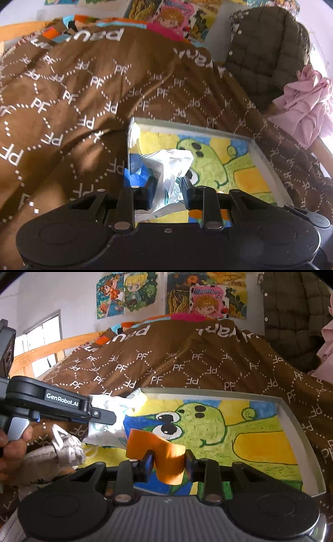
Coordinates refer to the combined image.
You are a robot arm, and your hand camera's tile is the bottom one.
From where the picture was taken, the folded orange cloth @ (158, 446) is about thirteen centimetres away.
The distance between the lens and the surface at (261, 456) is twenty-one centimetres.
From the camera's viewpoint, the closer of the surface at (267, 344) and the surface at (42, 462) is the surface at (42, 462).
